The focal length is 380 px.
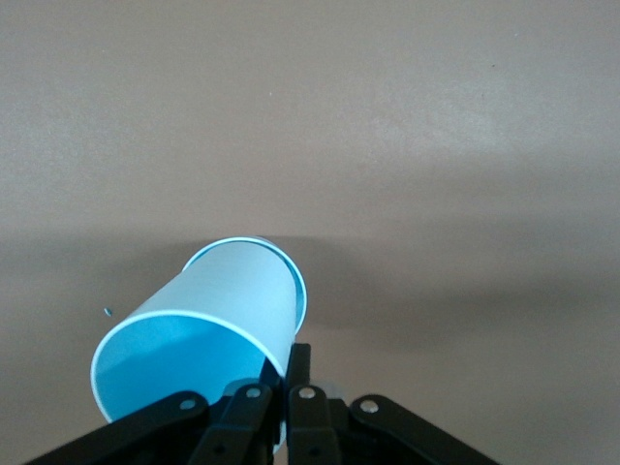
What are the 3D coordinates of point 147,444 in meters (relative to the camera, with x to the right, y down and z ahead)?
(-0.043, 0.053, 0.096)

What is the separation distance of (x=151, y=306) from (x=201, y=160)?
0.572ft

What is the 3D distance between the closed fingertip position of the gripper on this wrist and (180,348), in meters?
0.059

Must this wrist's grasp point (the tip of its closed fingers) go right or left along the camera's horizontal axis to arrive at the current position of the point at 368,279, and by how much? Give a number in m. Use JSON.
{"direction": "right", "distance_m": 0.056}

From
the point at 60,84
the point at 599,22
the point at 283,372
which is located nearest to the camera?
the point at 283,372

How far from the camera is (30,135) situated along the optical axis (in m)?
0.271

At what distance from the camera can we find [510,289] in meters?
0.320

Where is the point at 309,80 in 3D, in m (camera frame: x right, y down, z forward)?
(-0.003, -0.117, 0.282)

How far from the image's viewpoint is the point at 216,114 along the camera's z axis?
0.280 meters

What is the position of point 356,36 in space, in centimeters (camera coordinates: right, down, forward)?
(3.2, -15.1, 28.1)

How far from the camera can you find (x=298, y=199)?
29.4 cm

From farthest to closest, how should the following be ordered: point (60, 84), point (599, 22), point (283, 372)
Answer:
point (599, 22) → point (60, 84) → point (283, 372)

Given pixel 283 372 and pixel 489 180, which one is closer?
pixel 283 372

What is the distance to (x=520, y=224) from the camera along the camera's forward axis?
0.313m

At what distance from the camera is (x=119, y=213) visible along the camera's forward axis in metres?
0.284

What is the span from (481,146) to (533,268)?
115 mm

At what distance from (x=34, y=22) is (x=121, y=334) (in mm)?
250

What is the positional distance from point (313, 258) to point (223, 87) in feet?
0.480

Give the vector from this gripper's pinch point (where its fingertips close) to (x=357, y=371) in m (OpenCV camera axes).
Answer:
(0.049, 0.052, 0.154)

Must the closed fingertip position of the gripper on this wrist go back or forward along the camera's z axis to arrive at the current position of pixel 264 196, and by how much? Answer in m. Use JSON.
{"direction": "forward", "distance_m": 0.127}

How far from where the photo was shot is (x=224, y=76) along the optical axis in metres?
0.277

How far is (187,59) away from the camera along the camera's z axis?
0.273 m

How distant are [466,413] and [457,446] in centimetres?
28.1

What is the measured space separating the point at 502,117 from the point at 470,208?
7.6cm

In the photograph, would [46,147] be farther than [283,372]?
Yes

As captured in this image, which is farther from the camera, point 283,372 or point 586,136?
point 586,136

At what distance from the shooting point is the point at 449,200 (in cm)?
30.4
